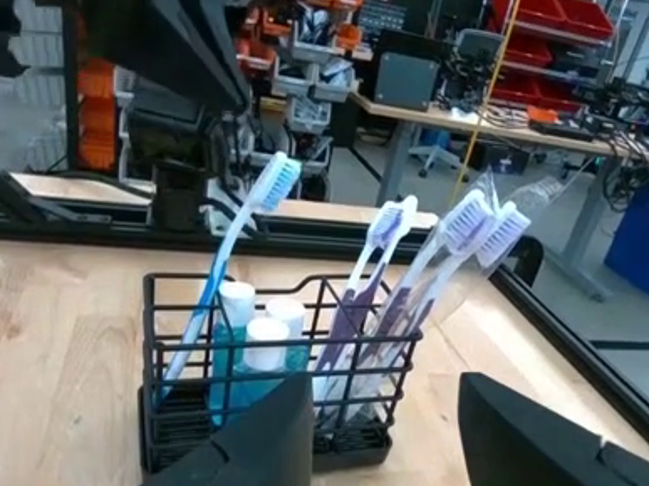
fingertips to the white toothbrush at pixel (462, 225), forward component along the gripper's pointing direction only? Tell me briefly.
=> That'd be 170 mm.
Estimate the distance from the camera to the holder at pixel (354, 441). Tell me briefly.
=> Looks like 346 mm.
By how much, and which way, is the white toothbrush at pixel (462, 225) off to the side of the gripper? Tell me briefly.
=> I'd say 53 mm to the right.
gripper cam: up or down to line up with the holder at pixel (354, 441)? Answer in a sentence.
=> Shift down, then it points at the holder at pixel (354, 441).
